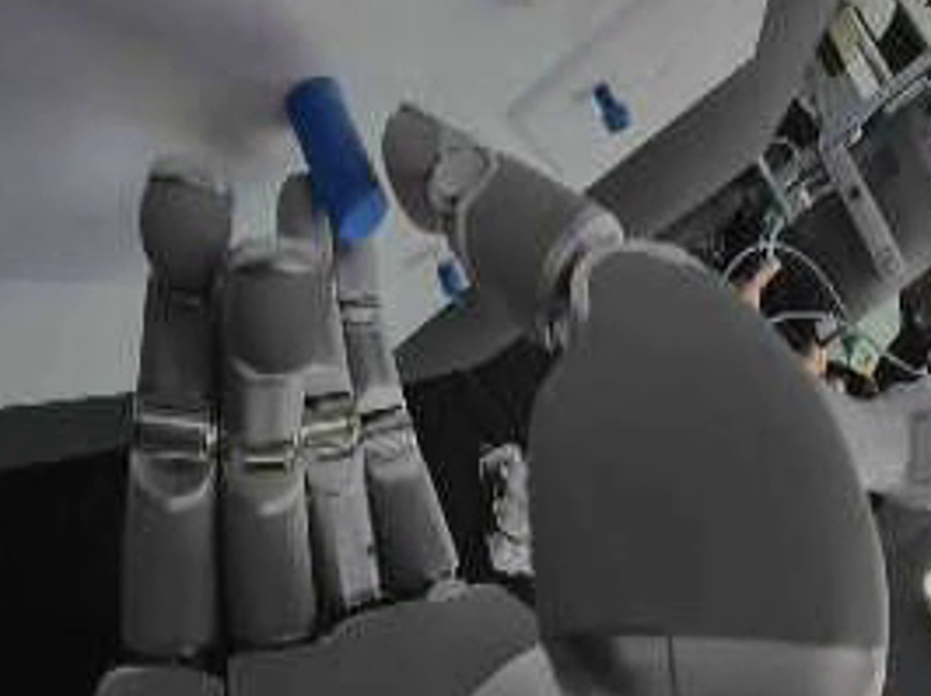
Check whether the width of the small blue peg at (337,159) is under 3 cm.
Yes

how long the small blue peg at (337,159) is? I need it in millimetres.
43 mm

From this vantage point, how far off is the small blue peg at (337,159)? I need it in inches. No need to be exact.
5 in

